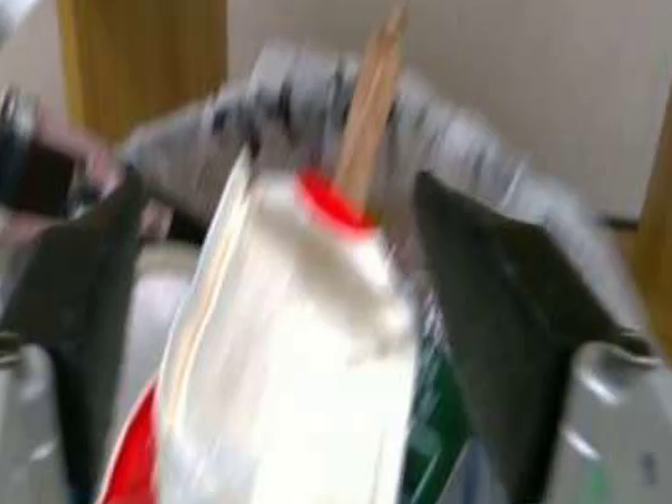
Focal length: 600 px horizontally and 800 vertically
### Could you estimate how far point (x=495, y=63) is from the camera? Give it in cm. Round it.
98 centimetres

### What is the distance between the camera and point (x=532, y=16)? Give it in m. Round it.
0.95 metres

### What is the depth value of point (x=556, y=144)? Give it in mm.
1008 millimetres

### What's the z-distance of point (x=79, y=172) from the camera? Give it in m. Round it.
0.25 metres

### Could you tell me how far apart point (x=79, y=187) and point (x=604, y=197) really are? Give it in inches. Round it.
37 inches

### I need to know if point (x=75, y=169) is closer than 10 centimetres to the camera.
no

